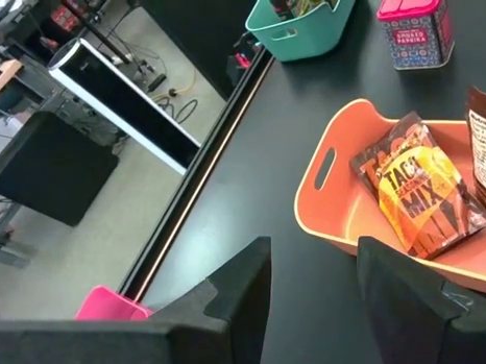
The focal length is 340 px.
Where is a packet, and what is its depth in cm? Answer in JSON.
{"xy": [408, 172], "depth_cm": 30.7}
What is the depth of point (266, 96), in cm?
54.8
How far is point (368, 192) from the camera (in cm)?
35.3
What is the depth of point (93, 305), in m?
0.397
